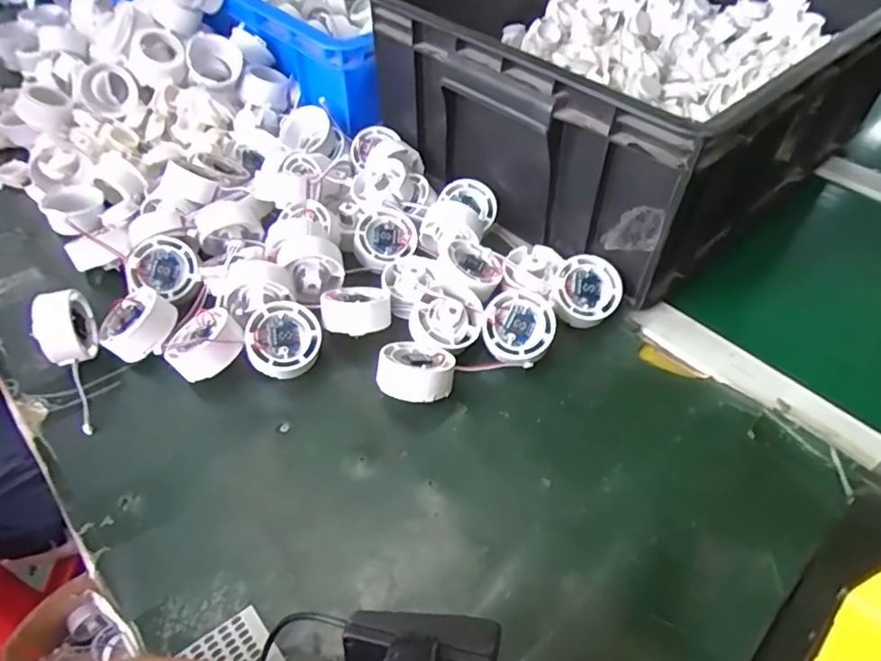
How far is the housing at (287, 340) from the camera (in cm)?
44.5
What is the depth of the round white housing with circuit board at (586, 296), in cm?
47.9
